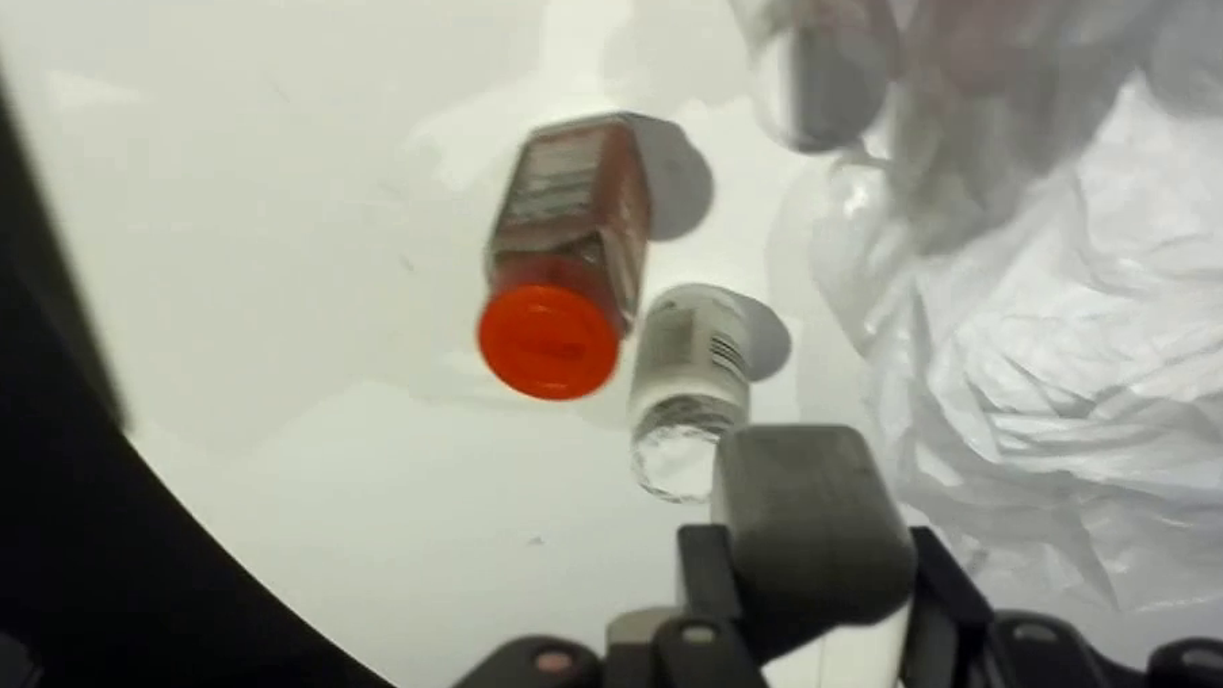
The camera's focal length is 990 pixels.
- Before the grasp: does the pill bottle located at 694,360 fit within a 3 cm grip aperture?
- No
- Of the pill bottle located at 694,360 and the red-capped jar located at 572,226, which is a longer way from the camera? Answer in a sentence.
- Looking at the pill bottle located at 694,360 and the red-capped jar located at 572,226, the one further back is the pill bottle.
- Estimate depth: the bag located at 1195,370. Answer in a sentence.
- The depth of the bag located at 1195,370 is 39.6 cm.
